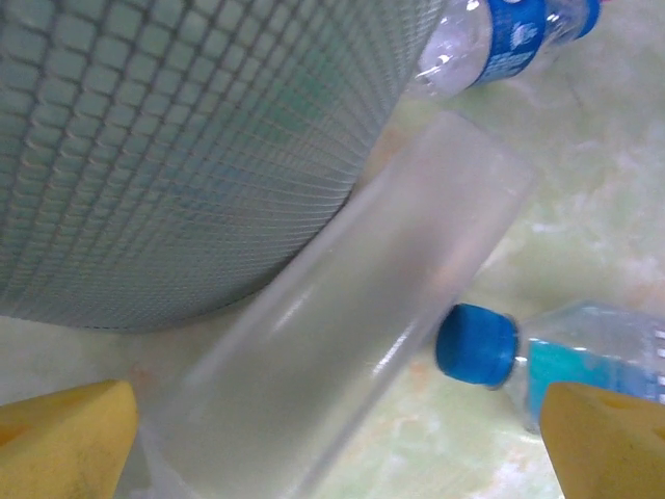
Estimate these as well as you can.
Distance from the spot at column 331, row 390 to the spot at column 414, row 105 (inches)?
7.0

Point to a blue-capped bottle, then give the depth in inches.
column 592, row 359, 7.7 in

